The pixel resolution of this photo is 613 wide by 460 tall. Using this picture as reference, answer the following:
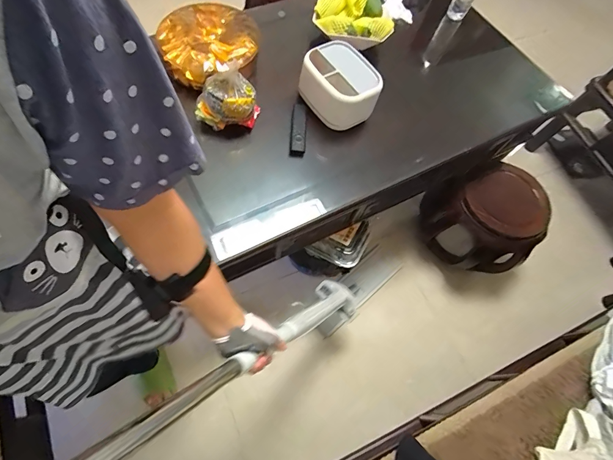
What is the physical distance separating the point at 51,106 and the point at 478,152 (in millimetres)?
1339

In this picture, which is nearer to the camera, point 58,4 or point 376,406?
point 58,4

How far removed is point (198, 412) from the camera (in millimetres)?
1138

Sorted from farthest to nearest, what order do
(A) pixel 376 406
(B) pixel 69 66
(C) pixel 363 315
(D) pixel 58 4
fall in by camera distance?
(C) pixel 363 315 → (A) pixel 376 406 → (B) pixel 69 66 → (D) pixel 58 4

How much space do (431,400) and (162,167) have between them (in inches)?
49.01

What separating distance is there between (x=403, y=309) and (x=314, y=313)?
0.749m

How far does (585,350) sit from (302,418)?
81.9 cm

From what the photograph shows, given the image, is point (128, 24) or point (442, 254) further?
point (442, 254)

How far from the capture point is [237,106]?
2.734 feet

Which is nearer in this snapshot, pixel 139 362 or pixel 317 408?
pixel 139 362

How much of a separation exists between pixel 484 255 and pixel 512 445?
23.72 inches

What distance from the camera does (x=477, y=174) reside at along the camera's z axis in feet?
4.314

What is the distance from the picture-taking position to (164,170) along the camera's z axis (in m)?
0.309

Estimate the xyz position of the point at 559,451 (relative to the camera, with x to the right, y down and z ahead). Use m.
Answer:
(0.548, 0.483, 0.812)

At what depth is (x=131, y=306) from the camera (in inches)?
22.28

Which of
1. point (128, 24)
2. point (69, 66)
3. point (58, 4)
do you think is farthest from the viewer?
point (128, 24)

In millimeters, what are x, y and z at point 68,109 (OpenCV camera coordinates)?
(-139, -70, 190)

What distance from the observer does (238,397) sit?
3.811 feet

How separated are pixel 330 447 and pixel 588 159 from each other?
160.2 cm

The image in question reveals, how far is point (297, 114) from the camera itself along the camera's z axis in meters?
0.946

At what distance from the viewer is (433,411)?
0.961 meters

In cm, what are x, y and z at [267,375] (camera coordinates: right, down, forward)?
(-14.3, 52.1, 122.8)

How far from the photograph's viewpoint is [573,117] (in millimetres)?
1585
